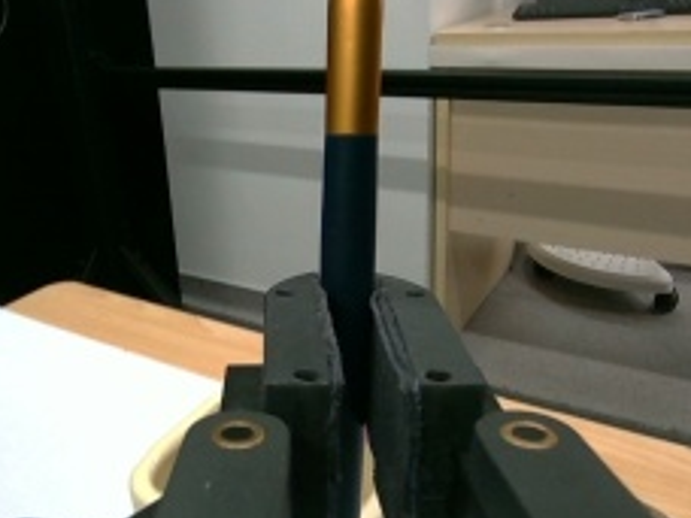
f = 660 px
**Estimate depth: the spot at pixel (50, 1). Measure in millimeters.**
Roughly 1310 mm.

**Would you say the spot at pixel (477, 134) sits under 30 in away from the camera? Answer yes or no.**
No

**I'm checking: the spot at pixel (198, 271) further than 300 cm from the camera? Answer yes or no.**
No

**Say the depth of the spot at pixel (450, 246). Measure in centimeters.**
Estimated at 152.8 cm.

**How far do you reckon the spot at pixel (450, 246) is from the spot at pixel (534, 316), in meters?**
The distance is about 0.413 m.

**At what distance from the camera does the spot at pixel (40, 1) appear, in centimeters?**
132.6 cm or so.

